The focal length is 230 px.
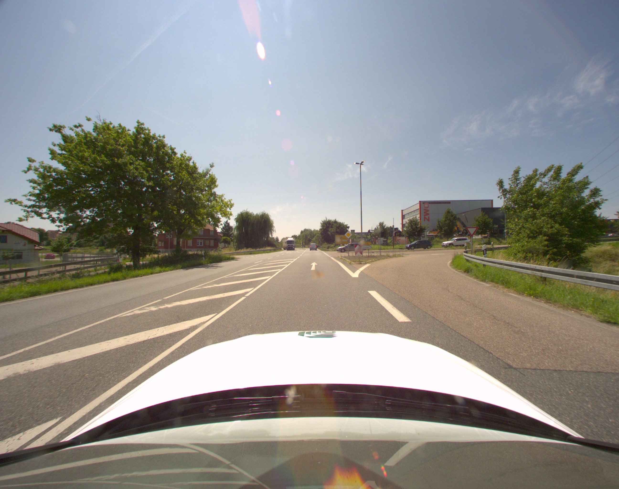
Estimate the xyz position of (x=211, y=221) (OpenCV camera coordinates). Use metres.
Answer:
(-10.41, -2.13, 23.48)

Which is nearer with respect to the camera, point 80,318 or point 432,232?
point 80,318

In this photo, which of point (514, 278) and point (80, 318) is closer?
point (80, 318)

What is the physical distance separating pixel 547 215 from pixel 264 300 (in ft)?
77.5

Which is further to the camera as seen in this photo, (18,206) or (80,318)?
(18,206)

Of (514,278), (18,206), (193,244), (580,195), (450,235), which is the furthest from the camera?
(193,244)

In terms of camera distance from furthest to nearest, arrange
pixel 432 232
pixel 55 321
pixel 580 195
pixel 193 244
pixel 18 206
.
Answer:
pixel 193 244, pixel 432 232, pixel 580 195, pixel 18 206, pixel 55 321

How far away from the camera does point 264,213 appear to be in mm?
78410

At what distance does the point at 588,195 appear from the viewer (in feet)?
56.0

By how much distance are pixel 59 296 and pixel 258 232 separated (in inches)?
2743

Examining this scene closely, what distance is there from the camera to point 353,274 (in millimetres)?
11413

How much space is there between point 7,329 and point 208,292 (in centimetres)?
415

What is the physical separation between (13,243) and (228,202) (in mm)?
41708

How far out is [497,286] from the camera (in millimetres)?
7651

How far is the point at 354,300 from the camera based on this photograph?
6301 mm

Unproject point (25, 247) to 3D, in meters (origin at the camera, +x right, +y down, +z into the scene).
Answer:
(-49.91, 0.73, 40.13)

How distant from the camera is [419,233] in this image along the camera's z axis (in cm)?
5248

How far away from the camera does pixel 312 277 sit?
10.9 meters

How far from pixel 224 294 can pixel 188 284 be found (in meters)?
3.37

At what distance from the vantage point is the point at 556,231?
1618 cm

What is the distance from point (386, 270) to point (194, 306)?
31.8 feet

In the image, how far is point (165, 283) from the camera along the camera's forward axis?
10.3m

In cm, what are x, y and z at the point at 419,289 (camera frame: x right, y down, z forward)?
(340, 148, 744)
